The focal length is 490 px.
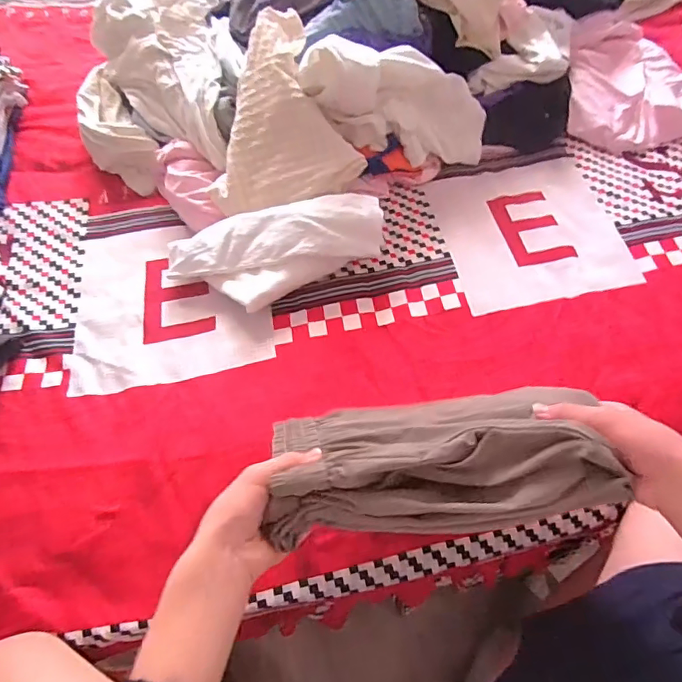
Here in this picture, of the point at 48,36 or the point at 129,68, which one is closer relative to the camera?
the point at 129,68

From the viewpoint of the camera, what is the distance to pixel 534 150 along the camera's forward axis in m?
0.94

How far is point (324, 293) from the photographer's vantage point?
753mm

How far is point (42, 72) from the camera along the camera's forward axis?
1060 millimetres

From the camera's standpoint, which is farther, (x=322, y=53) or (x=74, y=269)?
(x=74, y=269)

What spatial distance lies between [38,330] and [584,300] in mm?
833

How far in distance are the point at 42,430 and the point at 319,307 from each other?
16.14 inches

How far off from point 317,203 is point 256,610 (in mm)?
563

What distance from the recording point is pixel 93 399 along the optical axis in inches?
26.47

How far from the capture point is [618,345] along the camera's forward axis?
70.8 cm

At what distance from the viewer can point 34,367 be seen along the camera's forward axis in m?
0.70

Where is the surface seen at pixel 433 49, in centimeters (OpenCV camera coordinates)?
(17.6, -55.2, 92.6)

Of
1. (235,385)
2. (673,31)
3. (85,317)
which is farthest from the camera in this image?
(673,31)

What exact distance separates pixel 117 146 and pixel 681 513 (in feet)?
3.10

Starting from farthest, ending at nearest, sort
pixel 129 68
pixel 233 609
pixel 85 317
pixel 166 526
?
pixel 129 68 → pixel 85 317 → pixel 166 526 → pixel 233 609

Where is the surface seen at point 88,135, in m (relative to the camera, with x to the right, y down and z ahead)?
(-0.440, -0.358, 0.858)

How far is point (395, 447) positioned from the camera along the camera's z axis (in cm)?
39.7

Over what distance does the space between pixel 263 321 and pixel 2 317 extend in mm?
394

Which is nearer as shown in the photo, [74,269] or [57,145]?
[74,269]

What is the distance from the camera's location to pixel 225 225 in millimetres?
751

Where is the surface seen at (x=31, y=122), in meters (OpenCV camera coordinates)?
(-0.617, -0.436, 0.985)

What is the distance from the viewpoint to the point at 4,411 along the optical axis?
0.67 meters

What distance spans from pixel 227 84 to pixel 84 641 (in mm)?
836
